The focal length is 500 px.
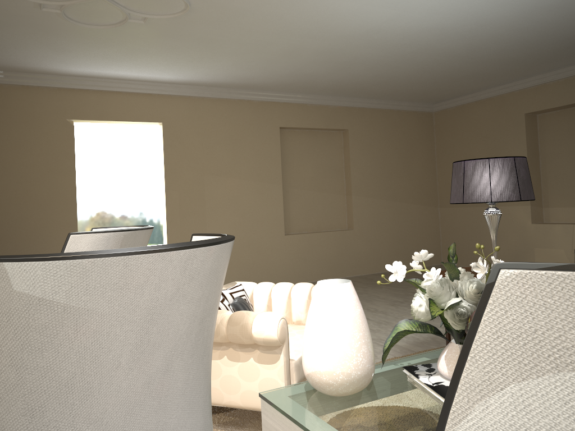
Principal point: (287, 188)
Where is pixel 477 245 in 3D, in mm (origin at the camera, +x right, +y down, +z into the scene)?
(592, 177, 1554)

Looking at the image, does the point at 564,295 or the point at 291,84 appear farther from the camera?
the point at 291,84

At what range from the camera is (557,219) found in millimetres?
5931

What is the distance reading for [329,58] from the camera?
4.77m

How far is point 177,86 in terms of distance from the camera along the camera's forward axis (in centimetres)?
551

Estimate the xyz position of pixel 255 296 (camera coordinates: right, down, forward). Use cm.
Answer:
(-18, 59, 272)

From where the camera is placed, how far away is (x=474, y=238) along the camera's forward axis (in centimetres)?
674

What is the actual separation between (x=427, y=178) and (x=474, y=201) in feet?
14.8

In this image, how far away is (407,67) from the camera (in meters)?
5.23

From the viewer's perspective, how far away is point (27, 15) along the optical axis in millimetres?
3451

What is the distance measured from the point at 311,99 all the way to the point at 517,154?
8.64 ft

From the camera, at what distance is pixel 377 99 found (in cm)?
682

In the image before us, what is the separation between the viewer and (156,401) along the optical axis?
0.62 meters

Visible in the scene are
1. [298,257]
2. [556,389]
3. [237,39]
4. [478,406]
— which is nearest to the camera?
[556,389]

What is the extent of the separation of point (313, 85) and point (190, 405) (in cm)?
541

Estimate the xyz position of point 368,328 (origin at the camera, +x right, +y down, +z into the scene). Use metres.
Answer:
(0.28, 0.49, 1.74)

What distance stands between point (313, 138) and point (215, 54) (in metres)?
2.30

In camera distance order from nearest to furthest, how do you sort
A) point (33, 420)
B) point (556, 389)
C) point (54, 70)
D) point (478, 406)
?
point (556, 389) < point (478, 406) < point (33, 420) < point (54, 70)

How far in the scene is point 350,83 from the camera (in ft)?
19.1

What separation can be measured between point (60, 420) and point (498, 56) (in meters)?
5.29

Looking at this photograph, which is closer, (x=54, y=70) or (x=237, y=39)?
(x=237, y=39)

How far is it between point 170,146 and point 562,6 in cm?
388

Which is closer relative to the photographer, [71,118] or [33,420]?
[33,420]
